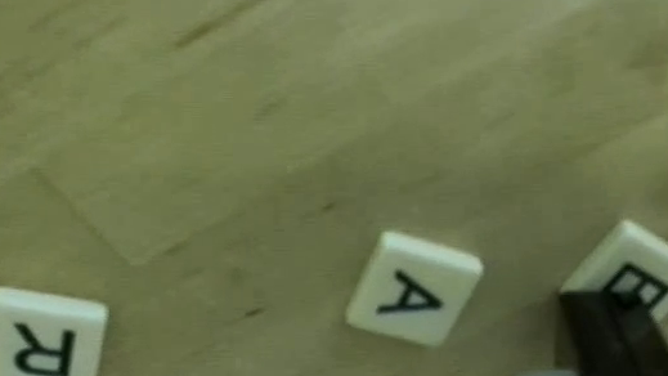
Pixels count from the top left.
Distance from camera to the spot at pixel <170, 338>: does it exceed 10 inches? Format: JSON
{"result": false}
Work out how far the spot at pixel <377, 269> is from the camera's viewpoint. [inches] Roughly is fine. Format: JSON
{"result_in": 6}
Range to the spot at pixel <345, 227> (inches)? Roughly is fine. Format: JSON
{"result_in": 6}
distance the spot at pixel <345, 227> and the spot at pixel <101, 344>
[inches] Roughly is fine. Format: JSON
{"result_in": 2}
Along the viewing direction, how far away is the spot at pixel <520, 251> (inches)? Roughly is fine. Format: JSON
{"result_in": 6}
Roughly how far is the spot at pixel <140, 322> from the spot at pixel <520, 251> in the actual scene (inches)? Roughly is fine. Format: JSON
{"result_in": 3}
How far from the camera would you say the spot at pixel <101, 344> is (inches)? Roughly is fine. Format: JSON
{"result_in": 7}
